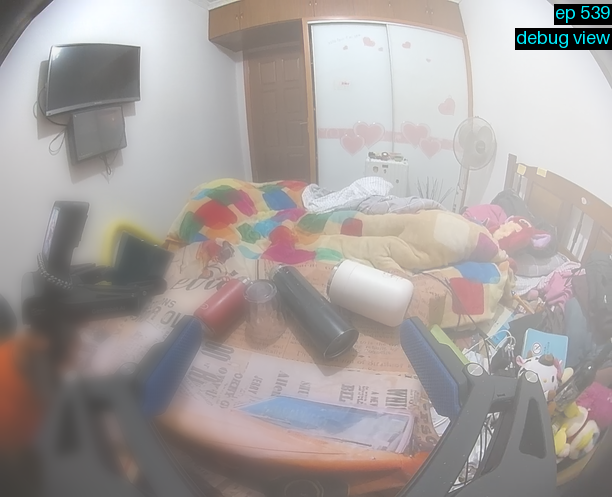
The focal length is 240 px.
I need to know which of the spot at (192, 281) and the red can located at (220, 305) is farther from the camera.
spot at (192, 281)
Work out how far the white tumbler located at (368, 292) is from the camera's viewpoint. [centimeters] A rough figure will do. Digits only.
36
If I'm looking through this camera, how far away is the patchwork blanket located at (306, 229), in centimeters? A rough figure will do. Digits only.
90
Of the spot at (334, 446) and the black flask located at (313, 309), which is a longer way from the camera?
black flask located at (313, 309)
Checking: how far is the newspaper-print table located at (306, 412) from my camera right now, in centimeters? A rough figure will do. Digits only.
26
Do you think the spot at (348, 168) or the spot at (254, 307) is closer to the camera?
spot at (254, 307)
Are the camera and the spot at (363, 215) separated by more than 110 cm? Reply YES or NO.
NO.
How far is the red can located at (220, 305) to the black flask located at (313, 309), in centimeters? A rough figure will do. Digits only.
16
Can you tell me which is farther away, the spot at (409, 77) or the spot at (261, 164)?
spot at (261, 164)
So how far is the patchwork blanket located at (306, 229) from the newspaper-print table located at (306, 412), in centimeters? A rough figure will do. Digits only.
70
